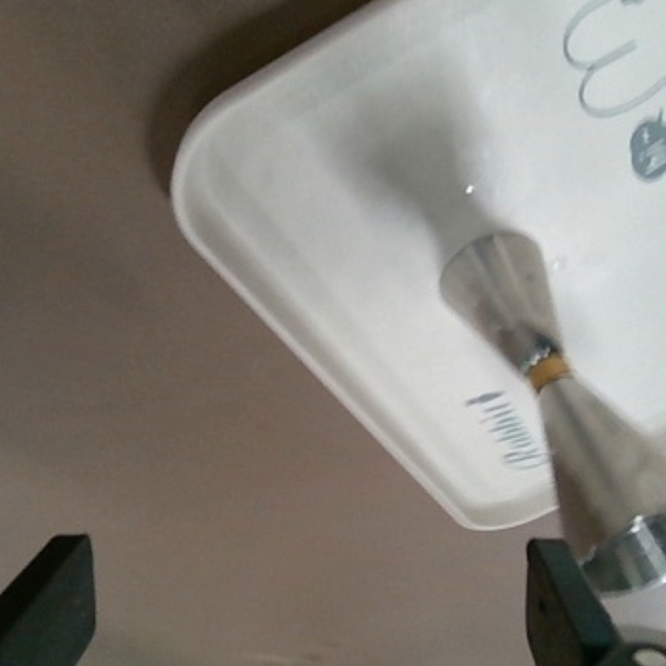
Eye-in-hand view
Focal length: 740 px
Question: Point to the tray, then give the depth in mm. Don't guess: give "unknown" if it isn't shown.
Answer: x=314, y=248, 247 mm

